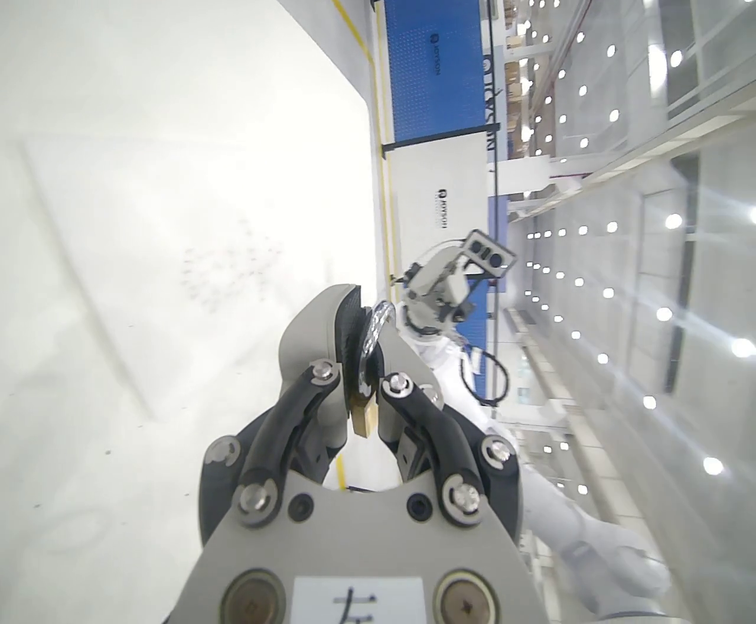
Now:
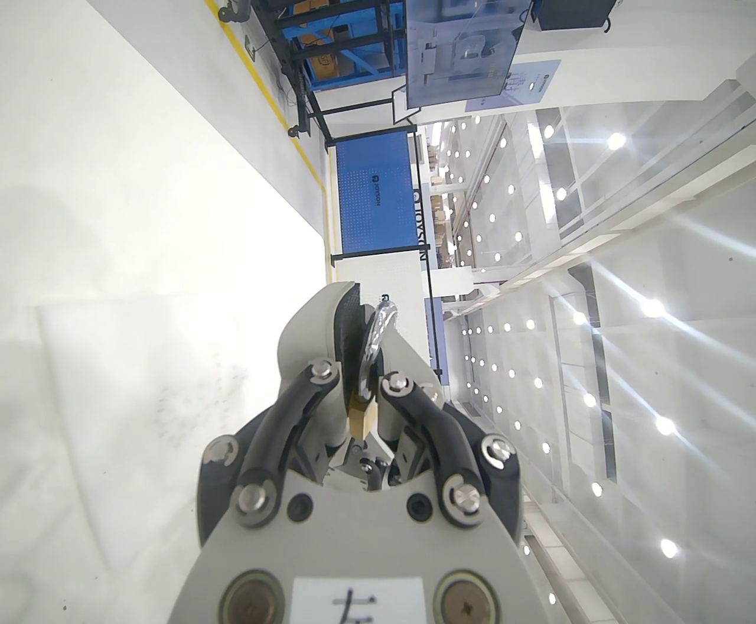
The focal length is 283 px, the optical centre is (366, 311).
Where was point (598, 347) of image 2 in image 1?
[687, 256]
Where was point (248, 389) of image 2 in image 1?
[284, 266]
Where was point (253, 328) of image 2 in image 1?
[285, 199]
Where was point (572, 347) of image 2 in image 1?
[656, 255]
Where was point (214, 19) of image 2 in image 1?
out of view
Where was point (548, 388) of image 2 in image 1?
[619, 299]
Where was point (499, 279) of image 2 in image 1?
[583, 171]
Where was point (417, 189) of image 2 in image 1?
[488, 55]
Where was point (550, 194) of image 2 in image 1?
[662, 59]
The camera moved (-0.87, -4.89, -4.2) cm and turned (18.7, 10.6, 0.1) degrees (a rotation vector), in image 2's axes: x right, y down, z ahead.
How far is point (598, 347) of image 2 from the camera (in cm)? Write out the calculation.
Match in image 1: (687, 256)
Lens distortion: too large to triangulate
Depth ~ 457.1 cm
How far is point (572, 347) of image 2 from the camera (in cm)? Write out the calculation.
Match in image 1: (656, 255)
Lens distortion: too large to triangulate
Depth ~ 504.1 cm
